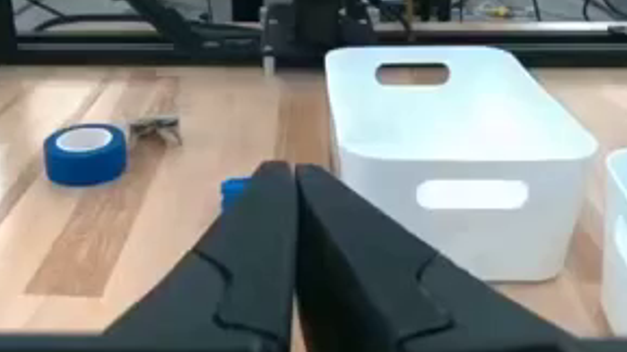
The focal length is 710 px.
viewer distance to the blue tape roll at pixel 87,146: 21 inches
